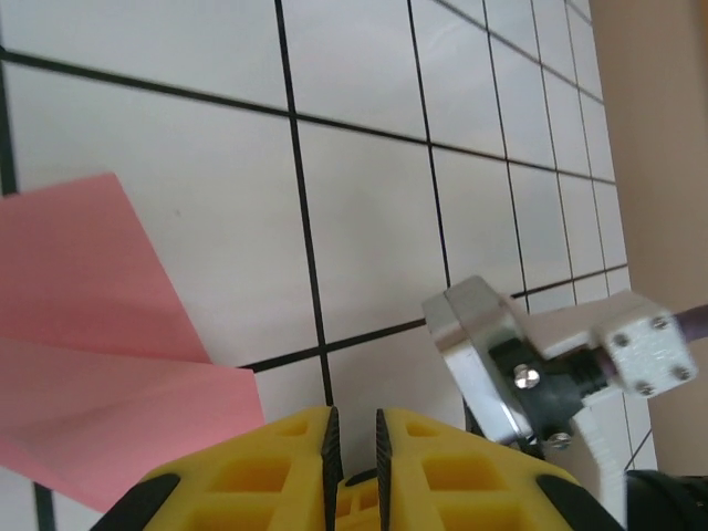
Operator: Is the target, the pink-red paper at (112, 387), left or right of where the fingers are?
Robot: left
Operator: Find the depth of the pink-red paper at (112, 387). (Unit: centimeters) No need to be exact. Leave out the unit.
Robot: 13
